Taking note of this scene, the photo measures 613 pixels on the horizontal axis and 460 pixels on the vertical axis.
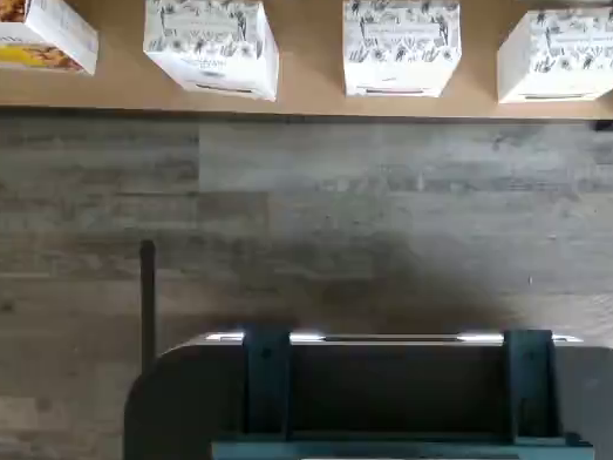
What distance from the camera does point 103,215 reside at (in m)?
1.015

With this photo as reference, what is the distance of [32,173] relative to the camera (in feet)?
3.360

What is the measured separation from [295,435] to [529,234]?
514 mm

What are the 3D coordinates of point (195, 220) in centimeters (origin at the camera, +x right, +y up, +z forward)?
(-15.7, 1.4, 100.5)

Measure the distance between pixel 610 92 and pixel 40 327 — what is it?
2.729 feet

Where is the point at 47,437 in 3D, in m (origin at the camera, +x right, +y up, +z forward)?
(-0.364, -0.291, 1.017)

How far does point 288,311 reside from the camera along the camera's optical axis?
993mm

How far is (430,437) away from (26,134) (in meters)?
0.734

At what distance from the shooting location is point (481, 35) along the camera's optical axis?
2.973 feet

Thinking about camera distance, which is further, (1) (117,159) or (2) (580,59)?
(1) (117,159)

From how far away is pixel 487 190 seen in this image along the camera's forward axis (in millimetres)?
976

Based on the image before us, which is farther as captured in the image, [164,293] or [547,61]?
[164,293]

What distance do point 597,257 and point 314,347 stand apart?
51.8 centimetres

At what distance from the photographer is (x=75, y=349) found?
1015mm

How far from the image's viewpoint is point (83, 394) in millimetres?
1013

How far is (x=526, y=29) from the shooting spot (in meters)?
0.741

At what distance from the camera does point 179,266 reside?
100.6cm

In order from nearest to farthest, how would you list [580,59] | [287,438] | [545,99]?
[287,438] < [580,59] < [545,99]

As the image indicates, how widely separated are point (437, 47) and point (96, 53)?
1.517ft

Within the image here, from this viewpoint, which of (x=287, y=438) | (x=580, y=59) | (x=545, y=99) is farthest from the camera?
(x=545, y=99)

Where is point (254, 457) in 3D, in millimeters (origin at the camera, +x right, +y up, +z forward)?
(-43, -189, 590)

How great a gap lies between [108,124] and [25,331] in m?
0.313

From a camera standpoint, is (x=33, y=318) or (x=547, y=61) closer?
(x=547, y=61)
